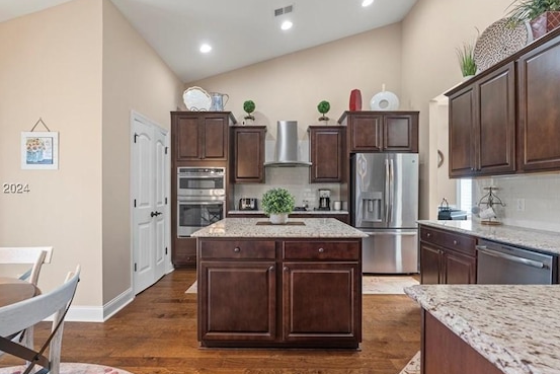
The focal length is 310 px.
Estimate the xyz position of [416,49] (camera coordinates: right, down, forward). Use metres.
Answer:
(2.16, -2.18, 4.95)

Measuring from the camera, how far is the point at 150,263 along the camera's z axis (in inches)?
161

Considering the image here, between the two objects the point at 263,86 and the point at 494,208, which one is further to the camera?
the point at 263,86

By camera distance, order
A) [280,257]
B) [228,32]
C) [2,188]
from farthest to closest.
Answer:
[228,32], [2,188], [280,257]

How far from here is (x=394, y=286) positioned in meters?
4.14

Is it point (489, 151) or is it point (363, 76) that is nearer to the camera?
point (489, 151)

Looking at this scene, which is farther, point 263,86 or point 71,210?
point 263,86

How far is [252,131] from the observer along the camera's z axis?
5127 millimetres

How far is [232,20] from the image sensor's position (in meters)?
3.93

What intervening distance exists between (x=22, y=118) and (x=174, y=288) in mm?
2519

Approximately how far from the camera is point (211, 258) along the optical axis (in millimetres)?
2379

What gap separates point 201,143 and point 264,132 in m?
1.06

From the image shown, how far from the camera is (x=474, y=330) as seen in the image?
26.4 inches

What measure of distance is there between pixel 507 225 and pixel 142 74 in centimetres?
435

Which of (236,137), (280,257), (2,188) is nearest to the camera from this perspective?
(280,257)

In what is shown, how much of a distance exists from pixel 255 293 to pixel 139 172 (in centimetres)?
234

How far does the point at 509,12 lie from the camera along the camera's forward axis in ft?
9.76

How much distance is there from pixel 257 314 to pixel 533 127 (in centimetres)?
244

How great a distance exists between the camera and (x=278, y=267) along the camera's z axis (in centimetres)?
239

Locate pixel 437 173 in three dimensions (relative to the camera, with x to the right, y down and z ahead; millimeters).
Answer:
(2314, -191, 4583)

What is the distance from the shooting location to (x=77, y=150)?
2.95 meters

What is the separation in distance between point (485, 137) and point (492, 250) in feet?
3.55

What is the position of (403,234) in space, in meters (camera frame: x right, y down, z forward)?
(1.83, 0.71, 4.61)
